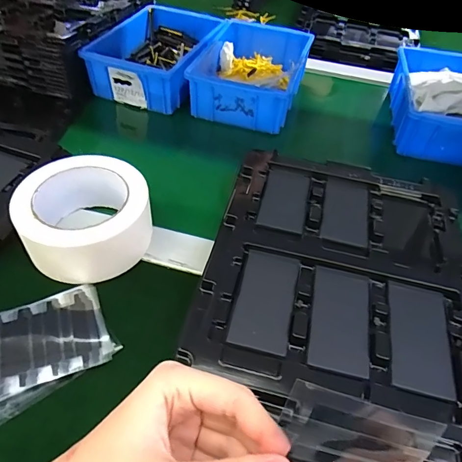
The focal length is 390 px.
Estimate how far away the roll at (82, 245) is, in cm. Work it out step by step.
Edges: (9, 218), (151, 218)
True span ≈ 13.2 cm
Span in pixels = 151 - 9 = 142 px
Depth = focal length * true span / span in pixels = 390 * 13.2 / 142 = 36.3 cm
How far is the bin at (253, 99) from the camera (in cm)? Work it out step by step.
Edges: (186, 68), (297, 92)
True span ≈ 16.6 cm
Span in pixels = sqrt((297 - 186)^2 + (92 - 68)^2) = 114 px
Depth = focal length * true span / span in pixels = 390 * 16.6 / 114 = 56.8 cm
